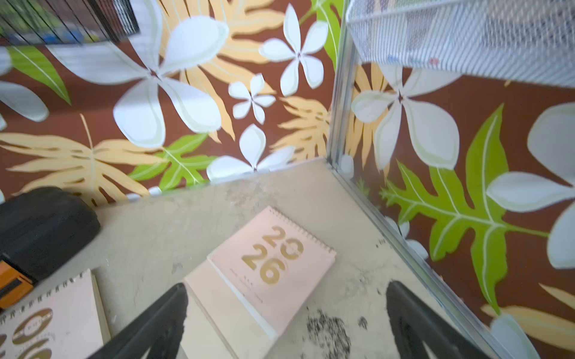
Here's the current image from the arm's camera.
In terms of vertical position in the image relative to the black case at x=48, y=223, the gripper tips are further down.
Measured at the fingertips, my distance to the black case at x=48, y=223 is 40.4 centimetres.
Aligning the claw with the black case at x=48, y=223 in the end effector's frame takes 35.2 centimetres left and 9.9 centimetres down.
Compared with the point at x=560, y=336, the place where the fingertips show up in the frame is higher.
